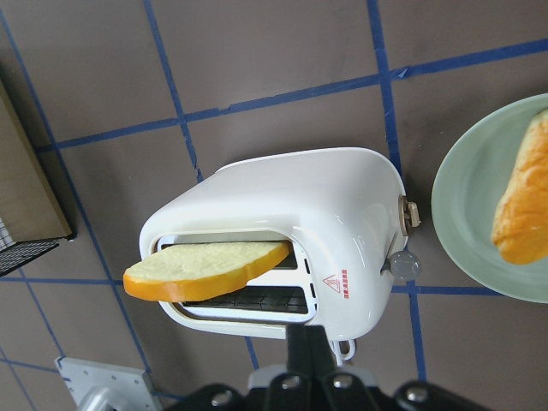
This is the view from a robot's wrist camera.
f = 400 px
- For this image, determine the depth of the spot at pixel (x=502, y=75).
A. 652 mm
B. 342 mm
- B. 342 mm
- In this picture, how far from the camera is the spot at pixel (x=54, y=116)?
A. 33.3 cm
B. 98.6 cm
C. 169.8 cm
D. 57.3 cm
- D. 57.3 cm
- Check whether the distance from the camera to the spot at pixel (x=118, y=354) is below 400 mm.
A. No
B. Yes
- A. No
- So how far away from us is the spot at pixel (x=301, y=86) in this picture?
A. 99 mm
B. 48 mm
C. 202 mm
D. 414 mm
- D. 414 mm
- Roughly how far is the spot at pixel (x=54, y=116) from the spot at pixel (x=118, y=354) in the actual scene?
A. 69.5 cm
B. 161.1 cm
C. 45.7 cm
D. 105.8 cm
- C. 45.7 cm
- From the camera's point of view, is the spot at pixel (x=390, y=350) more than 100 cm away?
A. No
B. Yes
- A. No
